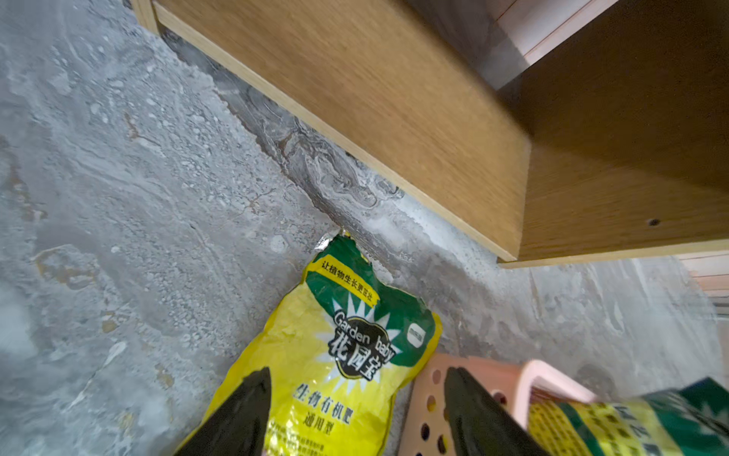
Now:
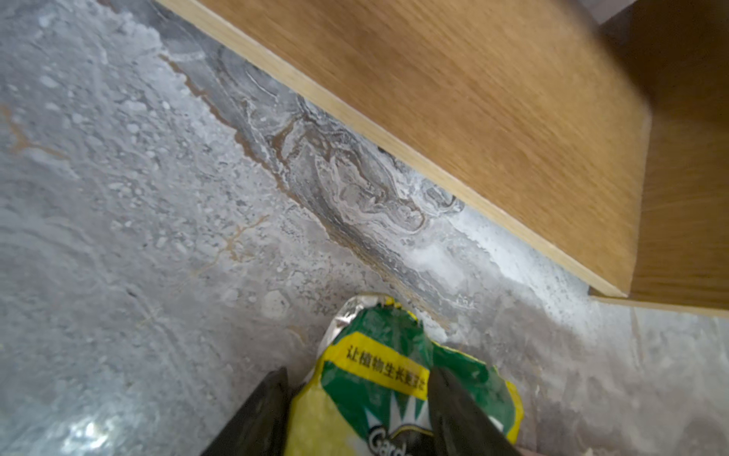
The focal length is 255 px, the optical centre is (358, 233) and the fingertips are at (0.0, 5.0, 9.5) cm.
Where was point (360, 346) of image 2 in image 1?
[330, 262]
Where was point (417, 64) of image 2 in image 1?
[368, 103]
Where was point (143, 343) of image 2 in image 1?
[198, 257]
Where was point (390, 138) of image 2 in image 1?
[352, 144]
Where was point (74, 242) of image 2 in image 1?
[161, 193]
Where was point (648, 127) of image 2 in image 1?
[528, 151]
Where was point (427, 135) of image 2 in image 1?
[374, 144]
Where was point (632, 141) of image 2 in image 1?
[517, 159]
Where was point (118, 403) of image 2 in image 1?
[182, 292]
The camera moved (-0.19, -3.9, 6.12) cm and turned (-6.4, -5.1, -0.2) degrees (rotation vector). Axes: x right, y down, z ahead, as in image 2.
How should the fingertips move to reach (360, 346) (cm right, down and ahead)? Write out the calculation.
In image 1: (330, 262)
Lens distortion: small
Corrected for the turn = (330, 262) rotated by (6.4, 5.1, 0.2) degrees = (353, 233)
Shift in y = 233 - 346 = -113 px
Pixels from centre = 233 - 233 = 0 px
Depth = (focal length * move down - pixels from centre * move ahead) / shift = (255 * (-3.9) - 0 * 6.12) / (-113) = (-994.5 - 0) / (-113) = -994.5 / (-113) = 8.8 cm
Right of the camera ~ 0.1 cm
Down from the camera ~ 3.7 cm
From the fingertips = (right, down, depth) - fingertips = (0.1, 3.7, 8.8) - (0.0, 5.0, 9.5) = (0.1, -1.3, -0.7) cm
Would closing now pinch that exact spot? maybe
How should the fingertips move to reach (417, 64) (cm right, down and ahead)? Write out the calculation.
In image 1: (368, 103)
Lens distortion: small
Corrected for the turn = (368, 103) rotated by (6.4, 5.1, 0.2) degrees = (393, 64)
Shift in x = 393 - 417 = -24 px
Pixels from centre = 393 - 358 = 35 px
Depth = (focal length * move right - pixels from centre * move ahead) / shift = (255 * (-0.19) - 35 * 6.12) / (-24) = (-48.45 - 214.2) / (-24) = -262.65 / (-24) = 10.9 cm
Right of the camera ~ 2.5 cm
Down from the camera ~ -6.8 cm
From the fingertips = (right, down, depth) - fingertips = (2.5, -6.8, 10.9) - (0.0, 5.0, 9.5) = (2.5, -11.8, 1.4) cm
Would closing now pinch that exact spot? no
